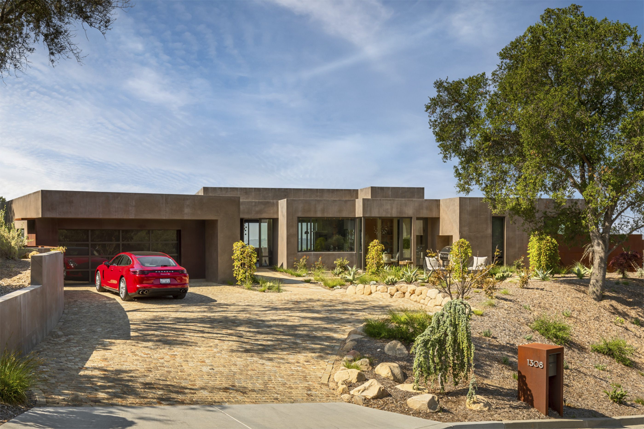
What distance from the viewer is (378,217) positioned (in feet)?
87.1

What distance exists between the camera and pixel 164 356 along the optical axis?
28.2 ft

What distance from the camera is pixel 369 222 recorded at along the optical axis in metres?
26.7

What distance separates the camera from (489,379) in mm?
8719

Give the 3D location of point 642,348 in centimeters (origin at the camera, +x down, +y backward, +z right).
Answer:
(397, -1413, 947)

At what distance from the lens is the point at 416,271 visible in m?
18.6

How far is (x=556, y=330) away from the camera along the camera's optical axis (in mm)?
12656

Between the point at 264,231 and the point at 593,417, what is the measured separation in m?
22.4

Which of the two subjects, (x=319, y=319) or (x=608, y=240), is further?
(x=608, y=240)

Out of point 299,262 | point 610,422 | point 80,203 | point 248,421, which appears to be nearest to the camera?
point 248,421

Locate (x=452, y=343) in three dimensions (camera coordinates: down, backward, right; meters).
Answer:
(2.03, -7.53, 2.05)

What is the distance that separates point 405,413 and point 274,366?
2642mm

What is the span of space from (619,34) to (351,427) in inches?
617

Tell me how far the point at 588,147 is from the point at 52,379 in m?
15.7

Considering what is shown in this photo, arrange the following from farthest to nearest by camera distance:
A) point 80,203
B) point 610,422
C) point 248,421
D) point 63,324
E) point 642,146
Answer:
point 80,203
point 642,146
point 63,324
point 610,422
point 248,421

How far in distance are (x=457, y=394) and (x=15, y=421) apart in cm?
608

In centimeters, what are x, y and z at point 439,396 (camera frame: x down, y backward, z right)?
(288, -755, 186)

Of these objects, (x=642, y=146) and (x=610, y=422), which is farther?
(x=642, y=146)

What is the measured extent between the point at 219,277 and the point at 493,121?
12.3 metres

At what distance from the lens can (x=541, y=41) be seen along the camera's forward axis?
1669 cm

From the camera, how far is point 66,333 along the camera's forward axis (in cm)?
997

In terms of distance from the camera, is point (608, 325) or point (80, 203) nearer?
point (608, 325)

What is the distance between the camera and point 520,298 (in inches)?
595
